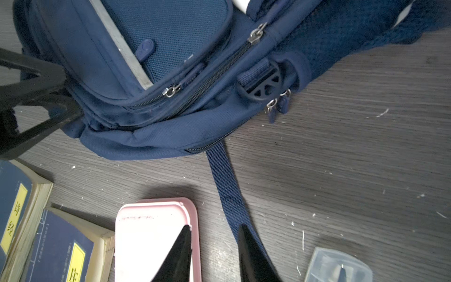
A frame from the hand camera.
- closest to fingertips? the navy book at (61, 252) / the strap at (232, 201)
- The strap is nearer.
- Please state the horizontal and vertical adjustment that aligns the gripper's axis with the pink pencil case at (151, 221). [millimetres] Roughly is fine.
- It's 70 mm left and 52 mm down in the gripper's frame.
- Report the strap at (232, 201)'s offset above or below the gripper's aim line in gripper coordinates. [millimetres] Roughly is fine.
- The TCP, moving up or down in the tool frame to center on the strap at (232, 201), needs to go 43 mm down.
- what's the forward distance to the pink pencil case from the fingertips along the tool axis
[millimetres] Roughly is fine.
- 47 mm more.
